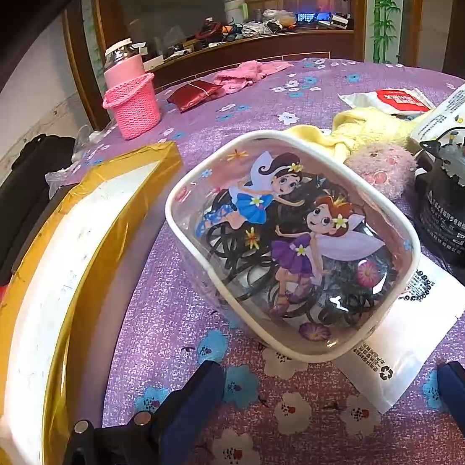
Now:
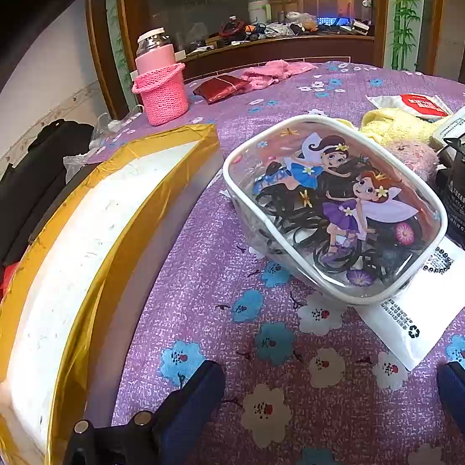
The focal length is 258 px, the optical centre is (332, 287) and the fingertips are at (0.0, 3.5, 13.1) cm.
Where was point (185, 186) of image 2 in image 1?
[145, 215]
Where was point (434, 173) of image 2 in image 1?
[412, 179]
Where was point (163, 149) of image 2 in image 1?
[128, 171]
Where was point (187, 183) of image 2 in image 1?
[147, 212]
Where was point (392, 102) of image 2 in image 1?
[366, 100]
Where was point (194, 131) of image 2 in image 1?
[156, 151]
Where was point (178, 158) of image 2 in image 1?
[138, 184]
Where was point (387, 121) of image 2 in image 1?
[359, 122]
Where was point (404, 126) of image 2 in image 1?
[378, 127]
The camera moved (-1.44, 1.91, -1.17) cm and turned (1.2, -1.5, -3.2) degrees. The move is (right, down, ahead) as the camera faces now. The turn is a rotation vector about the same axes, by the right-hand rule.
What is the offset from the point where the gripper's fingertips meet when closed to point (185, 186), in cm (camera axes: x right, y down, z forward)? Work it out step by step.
Match in image 1: (145, 215)
Lens distortion: large, but it mostly cancels out here
With the camera's turn undone = (145, 215) rotated by (-1.2, 1.5, 3.2) degrees = (160, 212)
Parallax in y = 212 − 186 = 26 px
Pixels from centre = 212 − 287 = -75 px
Depth = (focal length × move down − pixels from centre × move ahead) / parallax = (258 × 1.91 − (-75) × (-1.17)) / 26 = (492.78 − 87.75) / 26 = 405.03 / 26 = 15.6 cm
Right of the camera ≈ -10.7 cm
Down from the camera ≈ -7.4 cm
Offset = (right, down, depth) − fingertips = (-10.7, -7.4, 15.6) − (0.0, 3.5, 13.1) = (-10.7, -10.9, 2.5) cm
Between the fingers? no
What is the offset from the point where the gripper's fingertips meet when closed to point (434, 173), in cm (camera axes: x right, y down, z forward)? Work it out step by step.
Match in image 1: (412, 179)
Lens distortion: too large to triangulate
Depth by eye ≈ 16.4 cm
Right of the camera ≈ 7.5 cm
Down from the camera ≈ -8.3 cm
Offset = (right, down, depth) − fingertips = (7.5, -8.3, 16.4) − (0.0, 3.5, 13.1) = (7.5, -11.8, 3.3) cm
Between the fingers? no
